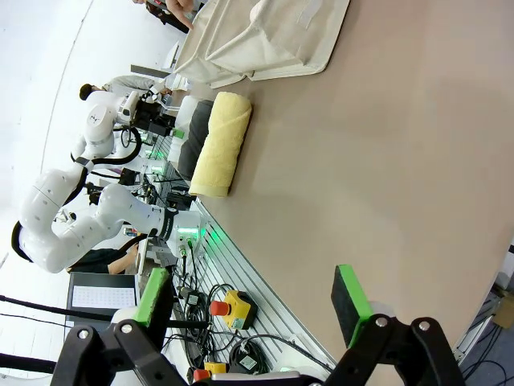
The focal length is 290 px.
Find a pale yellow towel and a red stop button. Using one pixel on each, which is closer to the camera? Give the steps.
Pale yellow towel: pixel (219, 144), depth ≈ 55.8 cm
Red stop button: pixel (225, 305), depth ≈ 67.2 cm
Comparison: 55.8 < 67.2
Closer: pale yellow towel
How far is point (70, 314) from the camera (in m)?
0.592
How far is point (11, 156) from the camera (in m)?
3.942
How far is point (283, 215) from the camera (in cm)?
42.4
